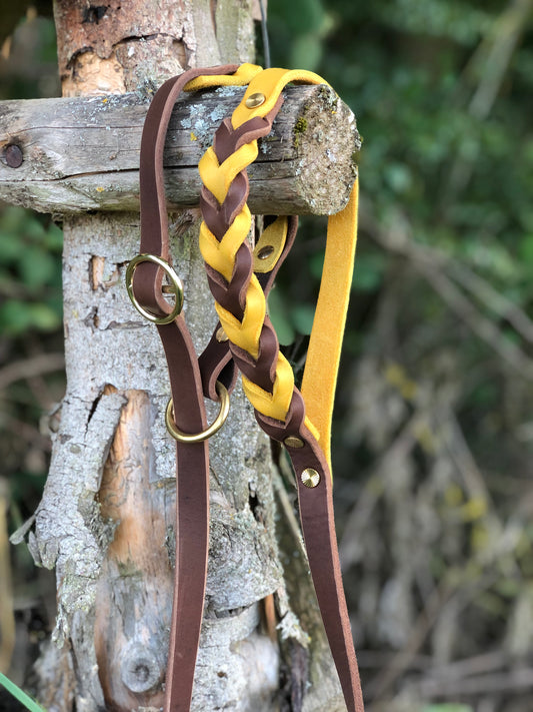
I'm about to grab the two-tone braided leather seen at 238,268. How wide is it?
2.5 cm.
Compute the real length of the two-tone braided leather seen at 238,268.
17.5 cm.
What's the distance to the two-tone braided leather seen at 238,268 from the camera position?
58.6 cm.
